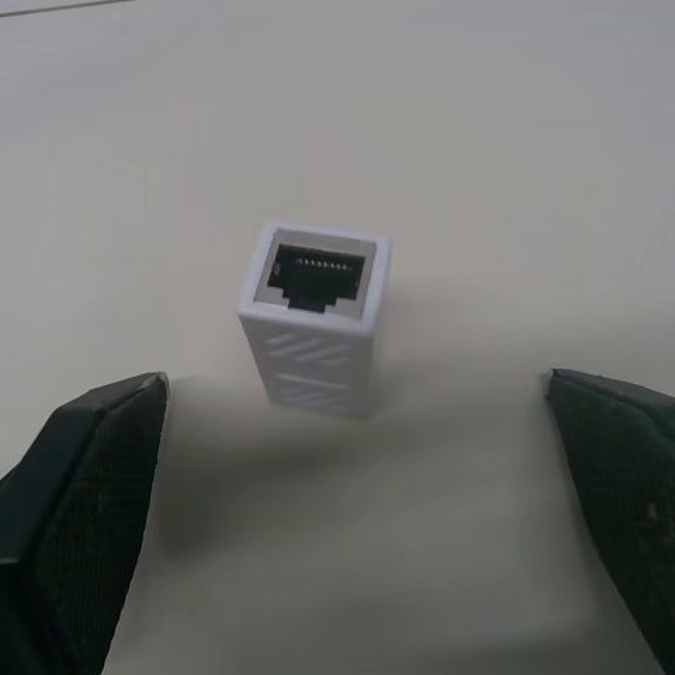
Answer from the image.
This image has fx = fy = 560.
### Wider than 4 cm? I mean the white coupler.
No

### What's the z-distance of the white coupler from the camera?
Maybe 7.7 cm.

